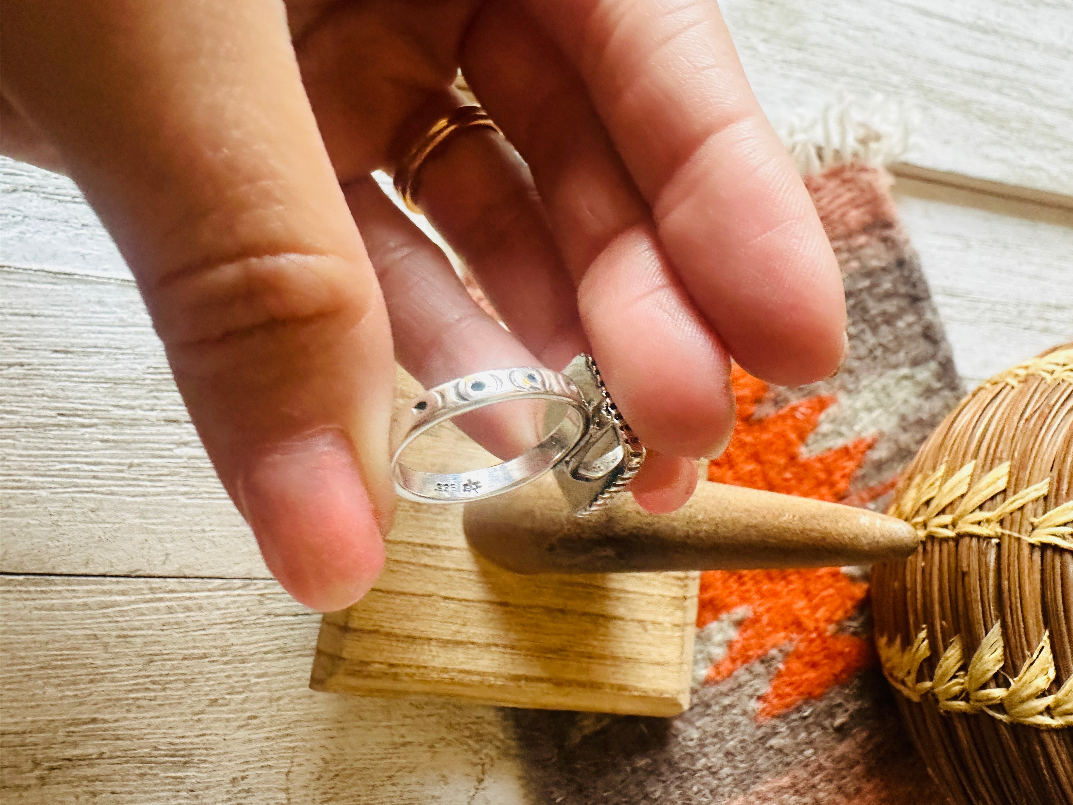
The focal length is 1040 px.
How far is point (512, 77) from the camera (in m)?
0.143
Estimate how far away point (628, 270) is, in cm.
12.5
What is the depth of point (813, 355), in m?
0.113
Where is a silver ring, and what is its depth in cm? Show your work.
Pixel: (561, 451)
Endpoints: (392, 440), (636, 438)
Size in pixels = √((636 − 392)² + (440 − 438)²) = 244 px
Actual size ≈ 2.9 cm
Depth = focal length × actual size ÷ size in pixels = 1040 × 2.9 ÷ 244 = 12.4 cm
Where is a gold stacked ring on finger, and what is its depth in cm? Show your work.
Pixel: (433, 143)
Endpoints: (395, 189), (477, 105)
Size in pixels = √((477 − 395)² + (189 − 105)²) = 117 px
Actual size ≈ 1.7 cm
Depth = focal length × actual size ÷ size in pixels = 1040 × 1.7 ÷ 117 = 15.1 cm
